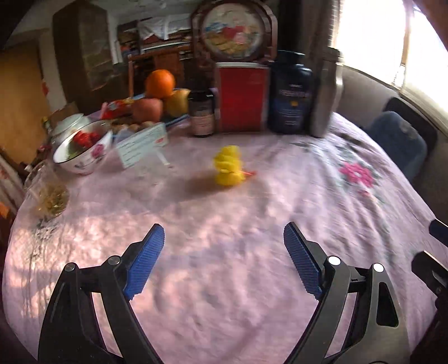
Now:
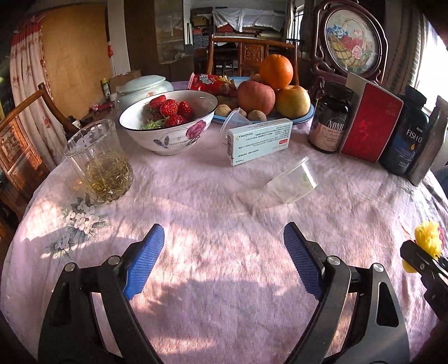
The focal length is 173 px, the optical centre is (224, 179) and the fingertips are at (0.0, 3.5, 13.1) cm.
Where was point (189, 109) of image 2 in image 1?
[97, 136]
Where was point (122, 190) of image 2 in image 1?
[63, 204]
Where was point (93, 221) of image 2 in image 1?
[51, 229]
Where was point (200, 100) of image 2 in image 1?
[103, 127]
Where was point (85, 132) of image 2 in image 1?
[35, 172]
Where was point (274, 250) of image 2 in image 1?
[148, 216]
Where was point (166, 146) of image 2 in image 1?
[83, 167]
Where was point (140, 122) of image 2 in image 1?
[67, 155]
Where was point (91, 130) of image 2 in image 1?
[38, 170]
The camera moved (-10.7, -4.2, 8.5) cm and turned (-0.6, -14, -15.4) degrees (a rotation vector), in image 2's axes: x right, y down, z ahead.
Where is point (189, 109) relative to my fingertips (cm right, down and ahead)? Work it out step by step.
Same point in image 1: (97, 136)
Lens distortion: too large to triangulate
Estimated depth ≈ 26.7 cm
Right of the camera ≈ -5.8 cm
Down from the camera ≈ -11.6 cm
Offset = (right, down, depth) - fingertips = (-5.8, -11.6, 26.7) - (0.0, 3.5, 13.1) = (-5.8, -15.1, 13.6) cm
If I closed now, would that point be between the fingertips? no
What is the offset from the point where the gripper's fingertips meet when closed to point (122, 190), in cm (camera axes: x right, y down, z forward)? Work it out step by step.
Same point in image 1: (63, 204)
Lens distortion: too large to triangulate
Estimated depth ≈ 18.5 cm
Right of the camera ≈ -12.5 cm
Down from the camera ≈ 1.4 cm
Offset = (right, down, depth) - fingertips = (-12.5, 1.4, 18.5) - (0.0, 3.5, 13.1) = (-12.5, -2.1, 5.4) cm
If I closed now, would that point be between the fingertips? no
